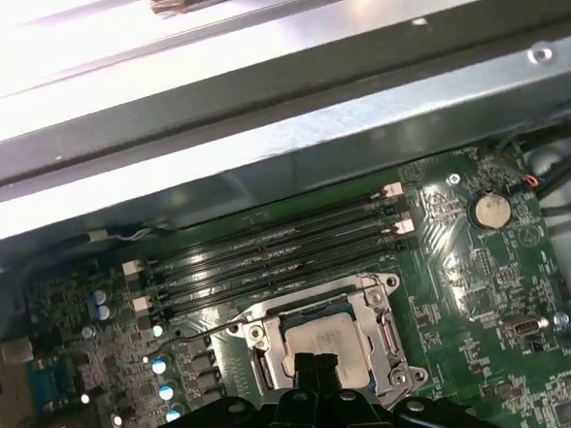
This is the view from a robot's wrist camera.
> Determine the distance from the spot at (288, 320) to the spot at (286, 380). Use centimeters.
3 cm.
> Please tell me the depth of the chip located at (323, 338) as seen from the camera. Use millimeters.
210 mm.
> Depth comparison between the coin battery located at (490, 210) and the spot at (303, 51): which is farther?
The coin battery located at (490, 210).
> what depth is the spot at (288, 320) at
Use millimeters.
215 mm.
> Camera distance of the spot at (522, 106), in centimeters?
16 cm.
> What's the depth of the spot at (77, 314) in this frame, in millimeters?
222 mm.
